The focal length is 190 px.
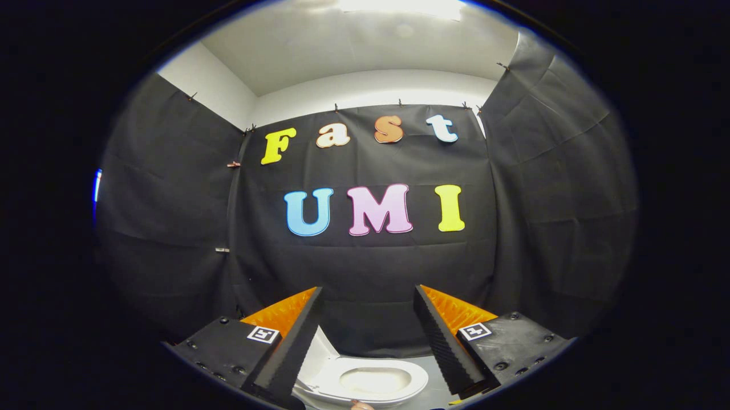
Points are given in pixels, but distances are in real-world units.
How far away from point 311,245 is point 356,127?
99.6 centimetres

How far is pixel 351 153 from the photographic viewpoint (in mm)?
1186

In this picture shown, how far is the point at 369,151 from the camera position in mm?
1181

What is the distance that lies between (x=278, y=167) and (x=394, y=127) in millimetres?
912

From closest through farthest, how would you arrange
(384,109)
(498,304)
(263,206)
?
(498,304) < (263,206) < (384,109)

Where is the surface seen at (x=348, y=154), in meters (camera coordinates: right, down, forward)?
(-0.144, -0.443, 1.185)

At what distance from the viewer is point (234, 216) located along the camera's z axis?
1.116 m

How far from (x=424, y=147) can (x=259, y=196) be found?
1.207 meters

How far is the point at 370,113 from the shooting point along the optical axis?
1.293 meters

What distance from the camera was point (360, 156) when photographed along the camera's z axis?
3.850 ft

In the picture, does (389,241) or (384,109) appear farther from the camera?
(384,109)

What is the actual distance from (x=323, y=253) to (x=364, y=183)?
0.527 metres

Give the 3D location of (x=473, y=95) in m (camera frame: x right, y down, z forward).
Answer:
(1.036, -1.353, 1.306)

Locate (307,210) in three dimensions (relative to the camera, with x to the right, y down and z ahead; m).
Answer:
(-0.383, -0.015, 1.087)

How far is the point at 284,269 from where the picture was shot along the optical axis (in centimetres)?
100.0

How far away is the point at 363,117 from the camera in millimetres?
1283

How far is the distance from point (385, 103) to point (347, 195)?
1.037 m

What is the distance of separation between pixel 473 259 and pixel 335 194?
924 mm

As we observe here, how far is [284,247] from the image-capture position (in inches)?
40.55

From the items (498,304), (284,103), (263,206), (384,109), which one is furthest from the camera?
(284,103)

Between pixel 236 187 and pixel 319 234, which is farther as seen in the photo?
pixel 236 187

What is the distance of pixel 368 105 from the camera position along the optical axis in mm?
1367

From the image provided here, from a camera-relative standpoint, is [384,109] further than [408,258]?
Yes
